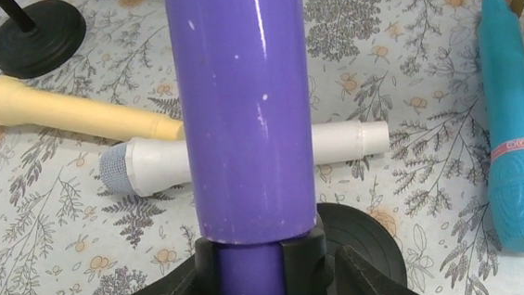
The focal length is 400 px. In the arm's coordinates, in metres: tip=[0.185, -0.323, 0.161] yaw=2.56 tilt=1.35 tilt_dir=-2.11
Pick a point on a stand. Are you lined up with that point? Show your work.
Stand: pixel (38, 39)
Going straight down, the gripper lands at: (278, 249)
Gap right in the image: about -0.299 m
Gap up in the image: about 0.309 m
Image right, in the arm's axes = (cos(yaw), sin(yaw)) = (cos(2.56), sin(2.56)) = (-0.836, 0.549)
Image up, in the arm's axes = (-sin(yaw), cos(yaw)) = (-0.549, -0.836)
Move = gap right * image right + gap up * image up = -0.299 * (-0.836, 0.549) + 0.309 * (-0.549, -0.836) = (0.080, -0.422) m
New position = tip + move = (0.185, -0.323) + (0.080, -0.422) = (0.265, -0.745) m
Length of the move = sqrt(0.080^2 + (-0.422)^2) = 0.430 m
Lined up (within 0.02 m)? 0.430 >= 0.02, so no
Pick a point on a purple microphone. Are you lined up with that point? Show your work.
Purple microphone: pixel (235, 11)
Going straight down, the gripper lands at: (278, 249)
Gap right in the image: about 0.003 m
Gap up in the image: about 0.033 m
Image right, in the arm's axes = (cos(yaw), sin(yaw)) = (cos(2.56), sin(2.56)) = (-0.836, 0.549)
Image up, in the arm's axes = (-sin(yaw), cos(yaw)) = (-0.549, -0.836)
Move = gap right * image right + gap up * image up = 0.003 * (-0.836, 0.549) + 0.033 * (-0.549, -0.836) = (-0.021, -0.026) m
New position = tip + move = (0.185, -0.323) + (-0.021, -0.026) = (0.164, -0.349) m
Length of the move = sqrt((-0.021)^2 + (-0.026)^2) = 0.033 m
Lined up (within 0.02 m)? 0.033 >= 0.02, so no
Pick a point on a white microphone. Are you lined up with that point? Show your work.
White microphone: pixel (145, 164)
Going straight down, the gripper lands at: (278, 249)
Gap right in the image: about -0.129 m
Gap up in the image: about 0.116 m
Image right, in the arm's axes = (cos(yaw), sin(yaw)) = (cos(2.56), sin(2.56)) = (-0.836, 0.549)
Image up, in the arm's axes = (-sin(yaw), cos(yaw)) = (-0.549, -0.836)
Move = gap right * image right + gap up * image up = -0.129 * (-0.836, 0.549) + 0.116 * (-0.549, -0.836) = (0.044, -0.168) m
New position = tip + move = (0.185, -0.323) + (0.044, -0.168) = (0.229, -0.491) m
Length of the move = sqrt(0.044^2 + (-0.168)^2) = 0.174 m
Lined up (within 0.02 m)? 0.174 >= 0.02, so no
